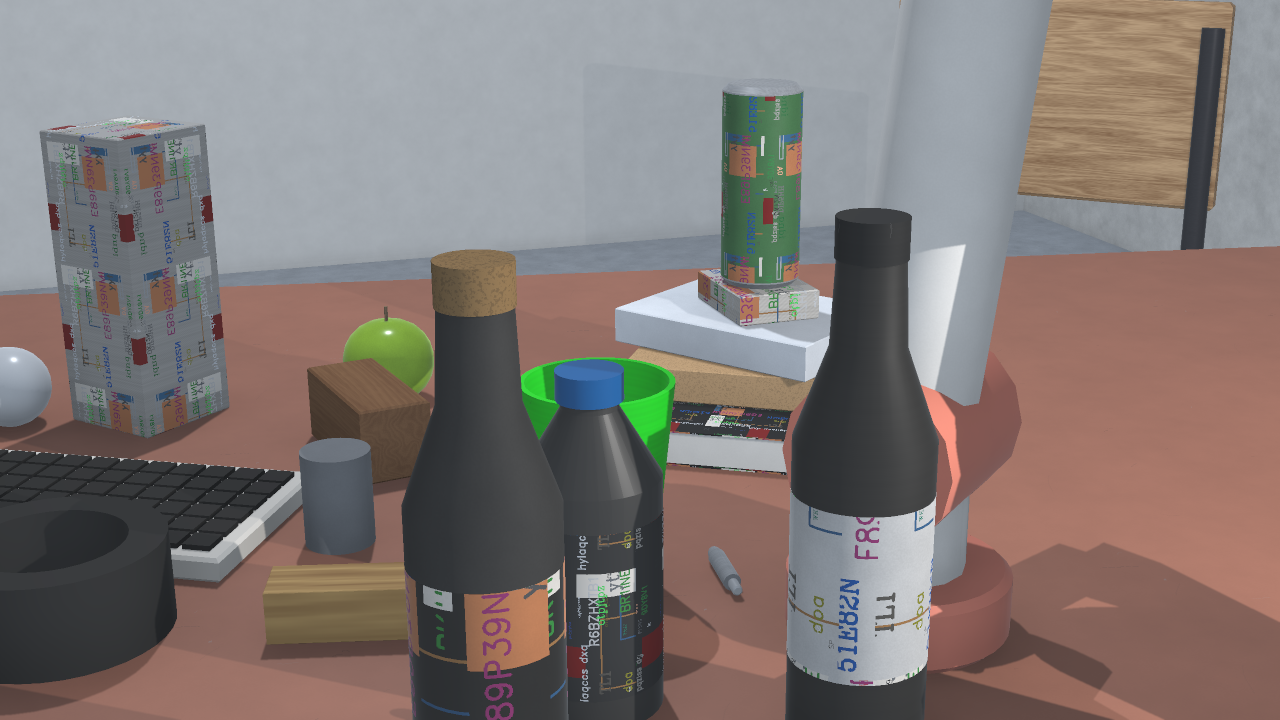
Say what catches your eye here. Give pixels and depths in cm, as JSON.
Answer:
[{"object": "block", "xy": [335, 603], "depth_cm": 78.1}]

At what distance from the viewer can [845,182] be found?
15.171 ft

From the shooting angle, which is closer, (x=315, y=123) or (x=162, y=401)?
(x=162, y=401)

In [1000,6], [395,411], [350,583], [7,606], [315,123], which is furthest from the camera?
[315,123]

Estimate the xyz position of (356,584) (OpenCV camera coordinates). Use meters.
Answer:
(-0.139, 0.110, 0.786)

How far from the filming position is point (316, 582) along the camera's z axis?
2.588 ft

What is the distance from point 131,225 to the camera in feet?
3.37

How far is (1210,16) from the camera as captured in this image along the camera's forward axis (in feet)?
6.43

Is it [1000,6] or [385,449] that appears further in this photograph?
[385,449]

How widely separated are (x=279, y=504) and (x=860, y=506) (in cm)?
40.9

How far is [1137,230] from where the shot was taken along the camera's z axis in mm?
4289

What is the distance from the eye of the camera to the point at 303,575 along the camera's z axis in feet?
2.61

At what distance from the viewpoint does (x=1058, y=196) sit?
2106 millimetres

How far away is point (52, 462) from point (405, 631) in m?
0.32

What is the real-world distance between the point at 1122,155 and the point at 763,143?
1.15 meters

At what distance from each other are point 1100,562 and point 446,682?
0.43 metres

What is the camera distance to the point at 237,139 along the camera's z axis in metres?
4.07

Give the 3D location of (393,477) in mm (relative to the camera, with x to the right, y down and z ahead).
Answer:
(-152, 72, 990)
